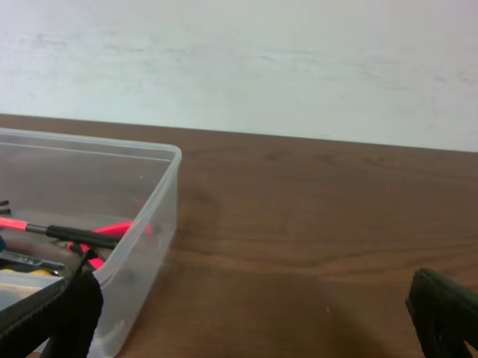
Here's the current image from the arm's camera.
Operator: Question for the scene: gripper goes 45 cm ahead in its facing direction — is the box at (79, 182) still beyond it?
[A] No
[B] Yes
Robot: [A] No
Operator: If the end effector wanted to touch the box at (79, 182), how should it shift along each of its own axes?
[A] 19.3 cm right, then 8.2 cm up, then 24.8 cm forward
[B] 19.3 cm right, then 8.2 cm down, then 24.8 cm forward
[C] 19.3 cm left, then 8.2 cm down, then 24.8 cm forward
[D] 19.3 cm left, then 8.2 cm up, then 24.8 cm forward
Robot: [C] 19.3 cm left, then 8.2 cm down, then 24.8 cm forward
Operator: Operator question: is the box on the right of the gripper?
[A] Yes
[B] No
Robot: [B] No
